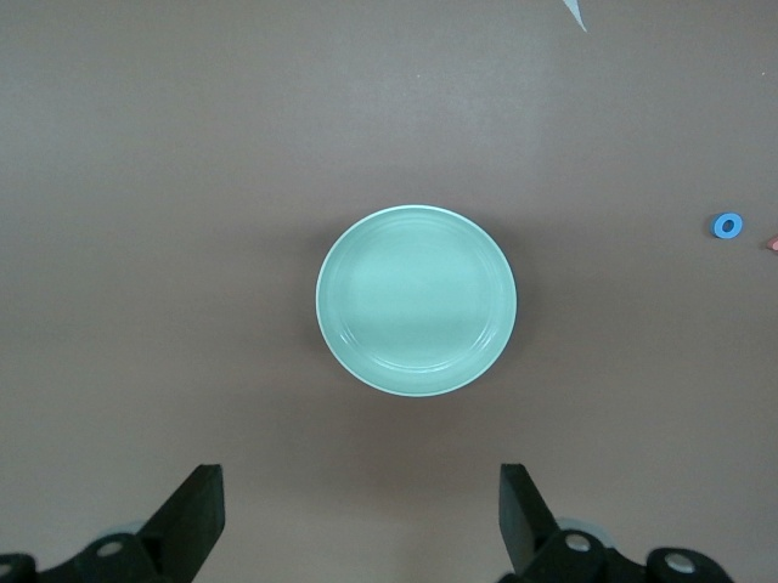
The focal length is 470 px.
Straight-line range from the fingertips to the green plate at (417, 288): 32.6 cm.
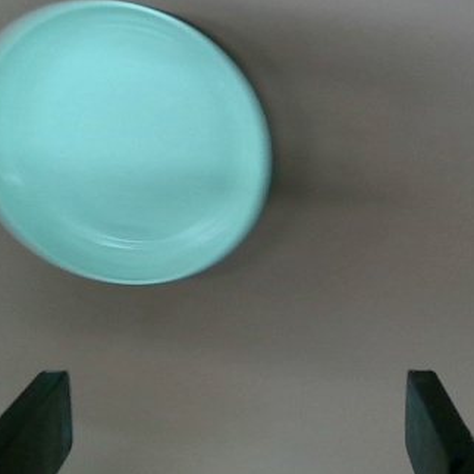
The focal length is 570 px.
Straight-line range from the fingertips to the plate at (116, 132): 26.1 cm.
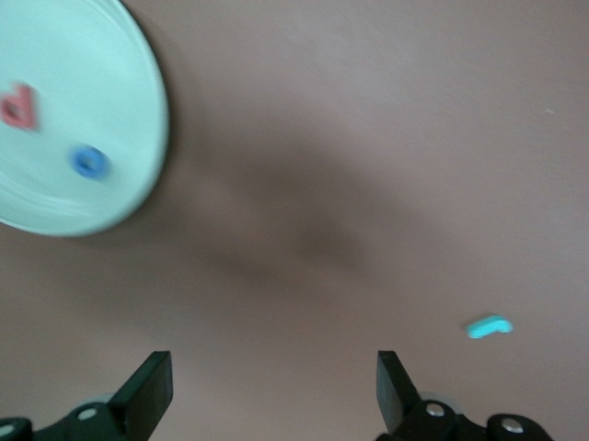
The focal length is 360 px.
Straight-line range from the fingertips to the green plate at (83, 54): 25.2 cm.
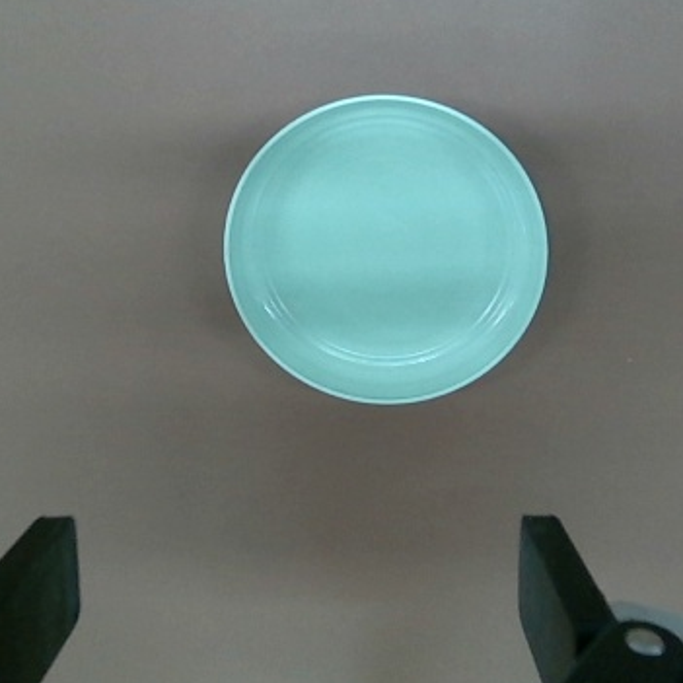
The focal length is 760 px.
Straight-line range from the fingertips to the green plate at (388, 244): 32.3 cm.
